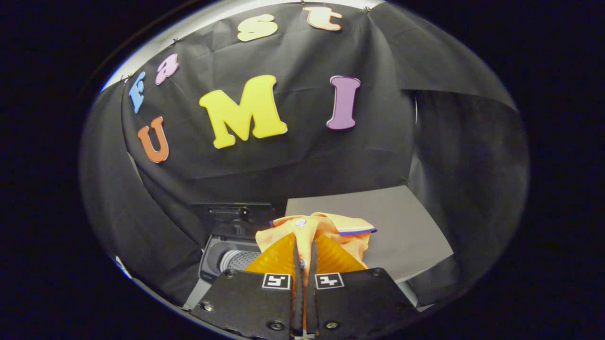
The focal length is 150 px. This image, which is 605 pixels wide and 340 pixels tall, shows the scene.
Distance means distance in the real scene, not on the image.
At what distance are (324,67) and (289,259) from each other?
690mm

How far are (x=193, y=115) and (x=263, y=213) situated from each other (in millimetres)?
615

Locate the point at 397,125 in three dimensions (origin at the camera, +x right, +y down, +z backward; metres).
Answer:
(0.423, -0.246, -0.586)

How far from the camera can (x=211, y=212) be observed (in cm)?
45.5

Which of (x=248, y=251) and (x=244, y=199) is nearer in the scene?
(x=248, y=251)

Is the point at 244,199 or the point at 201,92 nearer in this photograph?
the point at 201,92

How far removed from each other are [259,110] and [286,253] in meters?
0.611

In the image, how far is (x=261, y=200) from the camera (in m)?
0.793

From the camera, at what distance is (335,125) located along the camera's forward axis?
0.628 m

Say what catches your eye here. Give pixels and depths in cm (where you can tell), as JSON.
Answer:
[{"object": "orange shirt", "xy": [326, 229]}, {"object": "washing machine", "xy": [215, 255], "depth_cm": 47.0}]

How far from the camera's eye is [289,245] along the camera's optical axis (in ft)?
0.371

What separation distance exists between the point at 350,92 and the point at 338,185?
0.523 meters

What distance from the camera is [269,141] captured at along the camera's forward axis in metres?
0.648

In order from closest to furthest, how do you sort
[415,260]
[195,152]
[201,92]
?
1. [415,260]
2. [201,92]
3. [195,152]

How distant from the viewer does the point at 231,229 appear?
0.492 metres

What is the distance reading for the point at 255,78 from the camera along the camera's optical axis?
479 mm

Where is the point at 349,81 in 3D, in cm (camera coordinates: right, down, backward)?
(17.8, -43.4, -50.9)

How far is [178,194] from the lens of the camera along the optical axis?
73.8 cm
